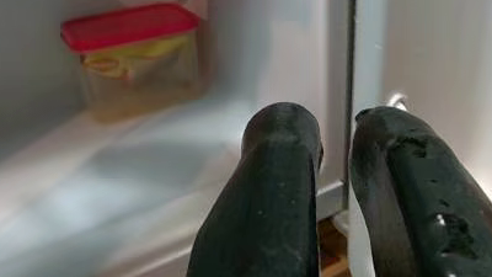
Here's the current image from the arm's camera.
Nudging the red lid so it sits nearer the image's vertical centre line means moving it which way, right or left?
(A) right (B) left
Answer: (A)
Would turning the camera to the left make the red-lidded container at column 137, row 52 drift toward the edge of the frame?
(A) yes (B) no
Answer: (B)
